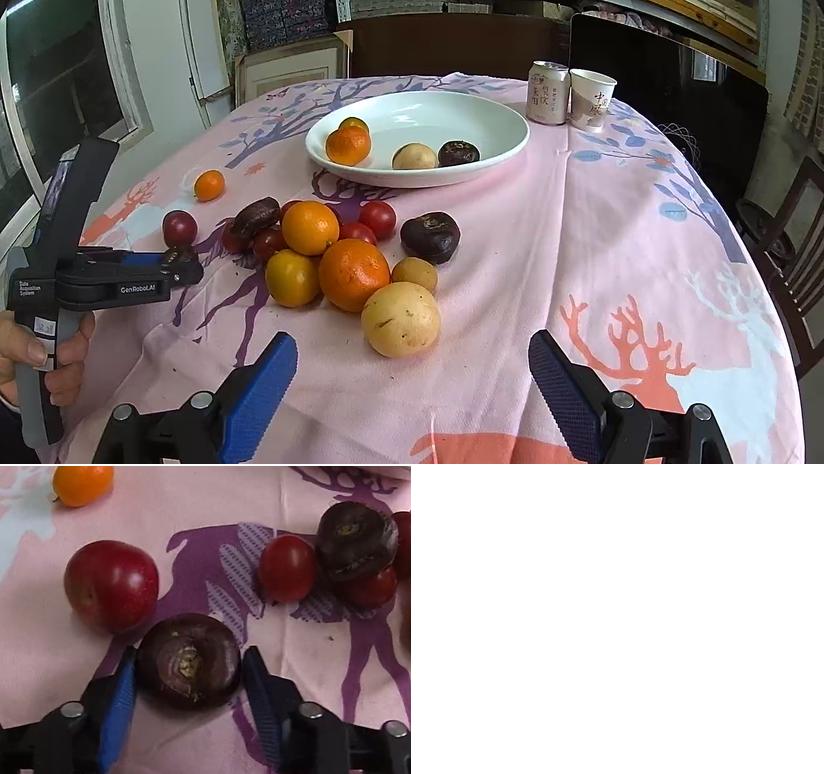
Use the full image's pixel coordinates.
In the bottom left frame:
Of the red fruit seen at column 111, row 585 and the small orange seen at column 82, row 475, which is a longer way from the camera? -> The small orange
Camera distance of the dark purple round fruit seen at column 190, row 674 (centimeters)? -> ~10.6 cm
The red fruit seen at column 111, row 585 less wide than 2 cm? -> No
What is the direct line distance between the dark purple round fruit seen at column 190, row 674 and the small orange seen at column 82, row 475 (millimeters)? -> ~128 mm
